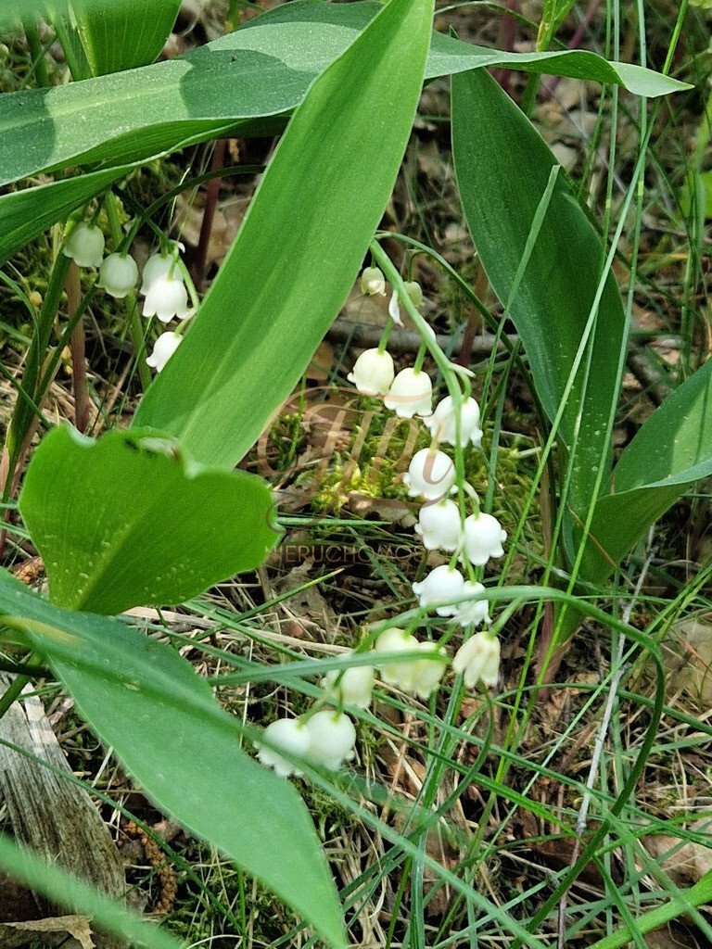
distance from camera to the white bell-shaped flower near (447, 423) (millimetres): 229
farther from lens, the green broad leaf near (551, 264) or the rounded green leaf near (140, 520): green broad leaf
